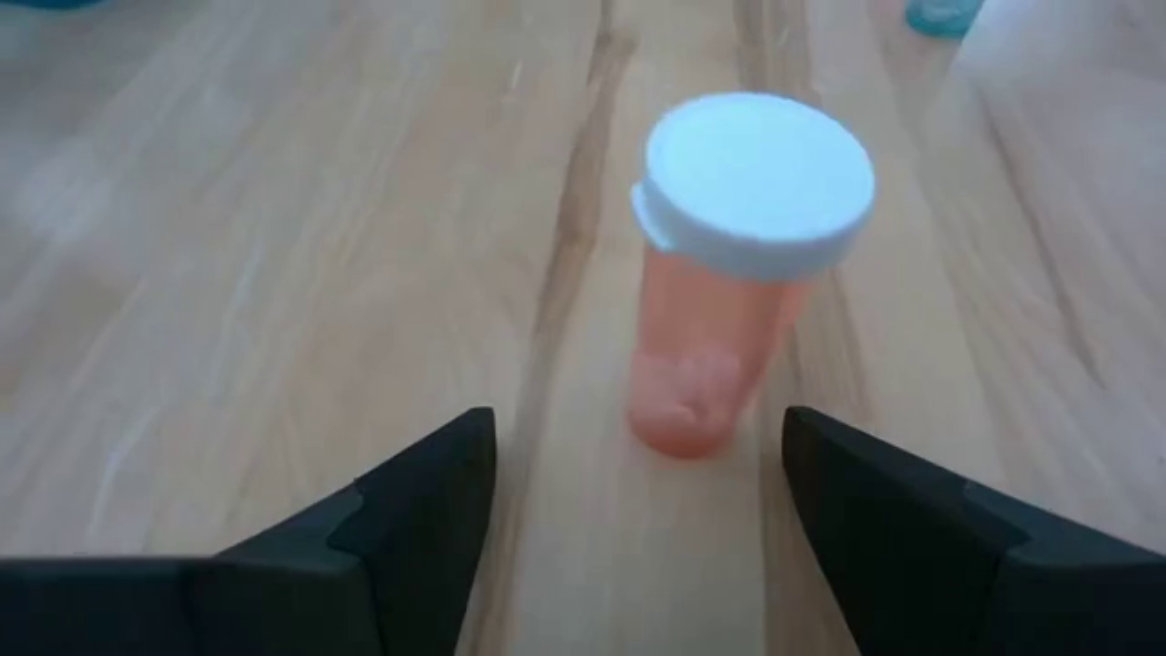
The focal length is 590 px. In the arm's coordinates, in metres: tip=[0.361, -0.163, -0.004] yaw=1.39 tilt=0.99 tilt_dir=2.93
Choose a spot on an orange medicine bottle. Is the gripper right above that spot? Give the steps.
Orange medicine bottle: at (731, 274)
Spot straight below the gripper: (642, 436)
Gap right in the picture ≈ 0.004 m
Gap up in the picture ≈ -0.005 m (measured parallel to the ground, though from here the point appears above the landing spot)
Picture right, in the arm's axes = (cos(yaw), sin(yaw)) = (cos(1.39), sin(1.39)) = (0.180, 0.984)
Picture up, in the arm's axes = (-sin(yaw), cos(yaw)) = (-0.984, 0.180)
Move = gap right * picture right + gap up * picture up = 0.004 * (0.180, 0.984) + (-0.005) * (-0.984, 0.180) = (0.006, 0.003) m
New position = tip + move = (0.361, -0.163) + (0.006, 0.003) = (0.367, -0.160) m
Distance to move = sqrt(0.006^2 + 0.003^2) = 0.007 m
Lined up (within 0.02 m)? 0.007 < 0.02, so yes
